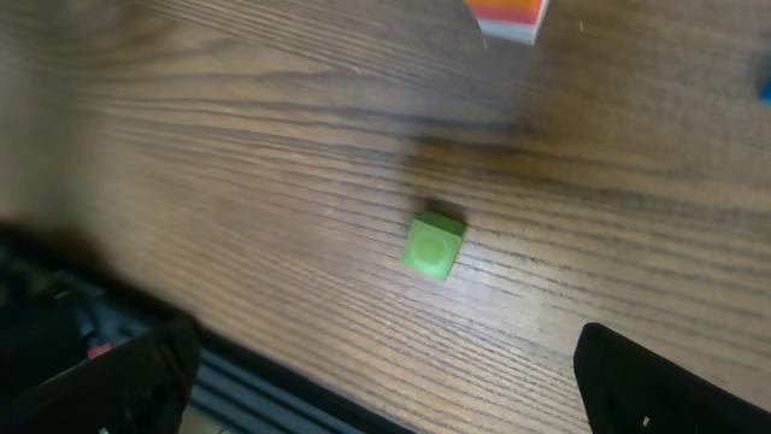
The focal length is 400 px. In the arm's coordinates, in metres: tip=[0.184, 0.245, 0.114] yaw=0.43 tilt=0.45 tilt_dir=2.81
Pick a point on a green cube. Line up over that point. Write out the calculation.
Green cube: at (433, 246)
Where the gripper would land: (456, 247)
Gap right in the image ≈ -0.011 m
Gap up in the image ≈ 0.000 m
Image right, in the arm's axes = (cos(yaw), sin(yaw)) = (cos(0.43), sin(0.43)) = (0.909, 0.417)
Image up, in the arm's axes = (-sin(yaw), cos(yaw)) = (-0.417, 0.909)
Move = gap right · image right + gap up · image up = -0.011 · (0.909, 0.417) + 0.000 · (-0.417, 0.909) = (-0.010, -0.005) m
New position = tip + move = (0.184, 0.245) + (-0.010, -0.005) = (0.174, 0.240) m
Distance to move = √((-0.010)² + (-0.005)²) = 0.011 m
Lined up to begin with (within 0.02 m)? 0.011 < 0.02, so yes
